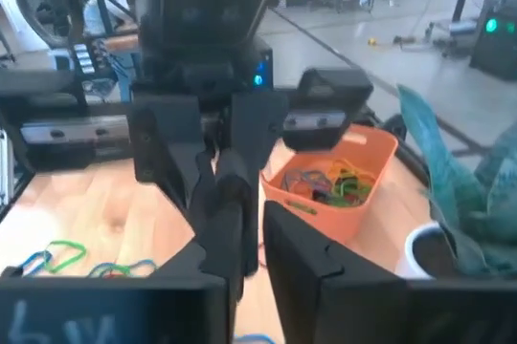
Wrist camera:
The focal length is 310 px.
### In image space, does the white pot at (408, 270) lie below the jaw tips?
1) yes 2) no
1

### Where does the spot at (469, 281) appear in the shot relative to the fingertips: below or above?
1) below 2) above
1

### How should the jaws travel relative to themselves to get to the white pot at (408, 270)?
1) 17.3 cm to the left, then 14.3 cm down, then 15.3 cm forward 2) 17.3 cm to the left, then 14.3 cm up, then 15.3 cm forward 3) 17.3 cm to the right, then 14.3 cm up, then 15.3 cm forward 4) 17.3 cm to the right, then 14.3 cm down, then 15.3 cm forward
4

